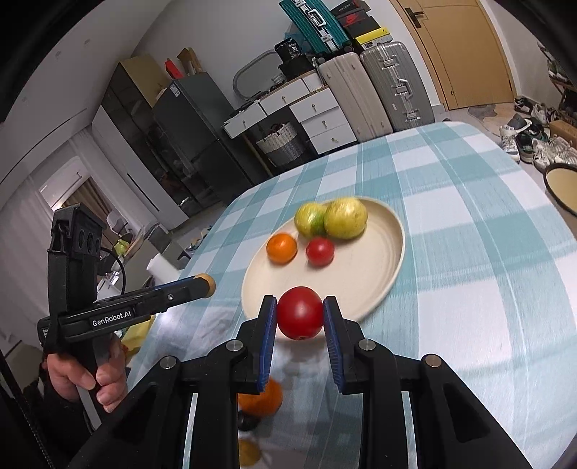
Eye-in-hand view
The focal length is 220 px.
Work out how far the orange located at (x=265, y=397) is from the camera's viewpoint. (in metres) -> The depth is 0.14 meters.
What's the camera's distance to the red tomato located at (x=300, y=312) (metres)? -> I'd estimate 0.11 meters.
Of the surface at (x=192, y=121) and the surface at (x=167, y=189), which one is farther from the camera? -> The more distant is the surface at (x=167, y=189).
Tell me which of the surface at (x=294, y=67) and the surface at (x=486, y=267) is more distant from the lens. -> The surface at (x=294, y=67), by depth.
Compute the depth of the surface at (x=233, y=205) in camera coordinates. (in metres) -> I'd estimate 0.64 meters.
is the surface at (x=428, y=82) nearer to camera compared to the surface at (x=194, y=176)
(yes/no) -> Yes.
